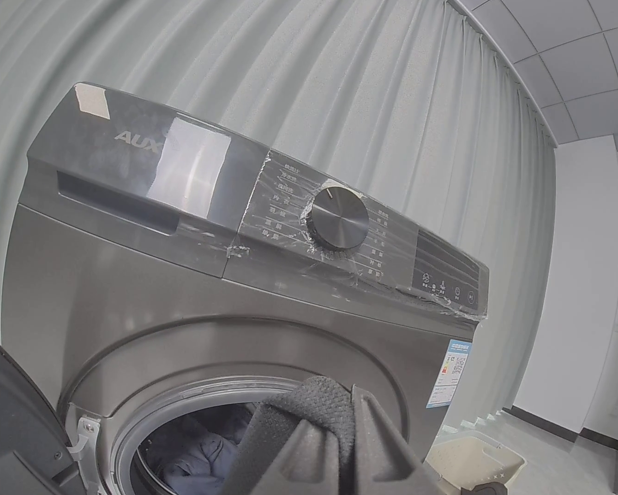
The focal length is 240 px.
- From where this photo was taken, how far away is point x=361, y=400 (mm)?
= 72
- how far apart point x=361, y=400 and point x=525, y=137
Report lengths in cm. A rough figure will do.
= 245
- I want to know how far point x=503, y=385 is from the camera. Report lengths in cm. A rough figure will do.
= 135
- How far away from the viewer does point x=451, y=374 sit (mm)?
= 295
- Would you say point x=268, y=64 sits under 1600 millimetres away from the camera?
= Yes
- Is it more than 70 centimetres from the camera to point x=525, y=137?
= Yes
